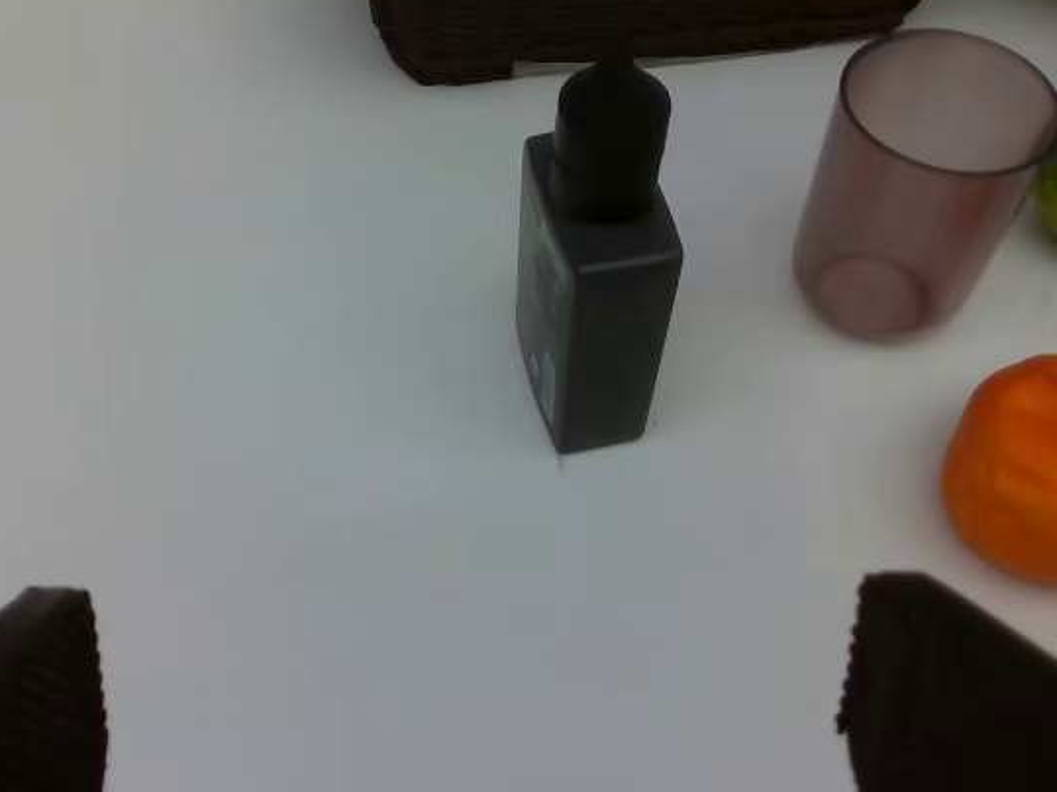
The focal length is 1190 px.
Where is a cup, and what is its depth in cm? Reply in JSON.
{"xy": [920, 183], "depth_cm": 37.7}
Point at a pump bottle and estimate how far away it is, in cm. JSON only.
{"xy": [599, 281], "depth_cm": 35.0}
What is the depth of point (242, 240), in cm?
49.9
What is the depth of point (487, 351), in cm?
45.9
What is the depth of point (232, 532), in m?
0.41
